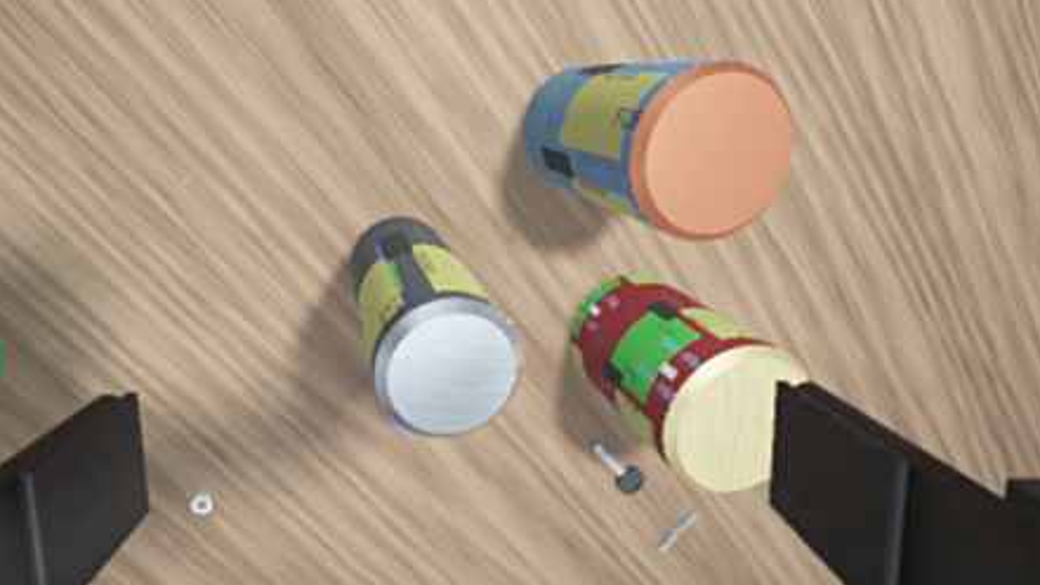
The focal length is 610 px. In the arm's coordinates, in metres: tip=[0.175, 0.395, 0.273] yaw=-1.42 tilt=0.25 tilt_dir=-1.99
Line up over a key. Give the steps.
Key: at (623, 475)
Going straight down, the gripper lands at: (354, 193)
Error right in the picture ≈ 0.163 m
Error up in the picture ≈ -0.199 m
Picture right, in the arm's axes = (cos(yaw), sin(yaw)) = (cos(-1.42), sin(-1.42)) = (0.150, -0.989)
Picture up, in the arm's axes = (-sin(yaw), cos(yaw)) = (0.989, 0.150)
Move = error right × picture right + error up × picture up = 0.163 × (0.150, -0.989) + (-0.199) × (0.989, 0.150) = (-0.172, -0.191) m
New position = tip + move = (0.175, 0.395) + (-0.172, -0.191) = (0.003, 0.204) m
Length of the move = √((-0.172)² + (-0.191)²) = 0.257 m
Lined up already (within 0.02 m)? 0.257 ≥ 0.02, so no
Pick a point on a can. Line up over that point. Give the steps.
Can: at (430, 331)
Going straight down, the gripper lands at: (354, 193)
Error right in the picture ≈ 0.014 m
Error up in the picture ≈ -0.022 m
Picture right, in the arm's axes = (cos(yaw), sin(yaw)) = (cos(-1.42), sin(-1.42)) = (0.150, -0.989)
Picture up, in the arm's axes = (-sin(yaw), cos(yaw)) = (0.989, 0.150)
Move = error right × picture right + error up × picture up = 0.014 × (0.150, -0.989) + (-0.022) × (0.989, 0.150) = (-0.020, -0.017) m
New position = tip + move = (0.175, 0.395) + (-0.020, -0.017) = (0.155, 0.378) m
Length of the move = √((-0.020)² + (-0.017)²) = 0.026 m
Lined up already (within 0.02 m)? 0.026 ≥ 0.02, so no
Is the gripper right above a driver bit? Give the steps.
Driver bit: at (682, 524)
Going straight down, the gripper lands at: (354, 193)
Error right in the picture ≈ 0.211 m
Error up in the picture ≈ -0.248 m
Picture right, in the arm's axes = (cos(yaw), sin(yaw)) = (cos(-1.42), sin(-1.42)) = (0.150, -0.989)
Picture up, in the arm's axes = (-sin(yaw), cos(yaw)) = (0.989, 0.150)
Move = error right × picture right + error up × picture up = 0.211 × (0.150, -0.989) + (-0.248) × (0.989, 0.150) = (-0.214, -0.246) m
New position = tip + move = (0.175, 0.395) + (-0.214, -0.246) = (-0.039, 0.149) m
Length of the move = √((-0.214)² + (-0.246)²) = 0.326 m
Lined up (within 0.02 m)? 0.326 ≥ 0.02, so no
